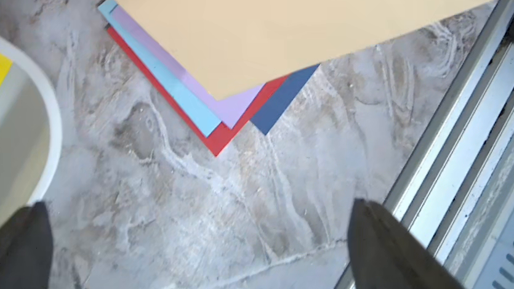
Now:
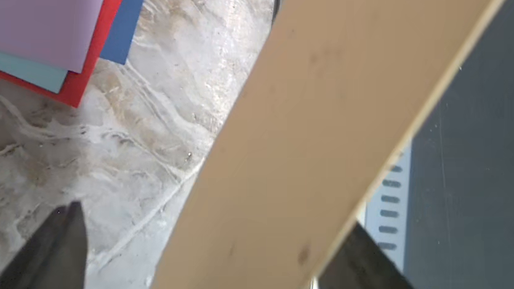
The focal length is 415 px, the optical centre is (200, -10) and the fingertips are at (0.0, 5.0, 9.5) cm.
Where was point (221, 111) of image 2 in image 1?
[330, 218]
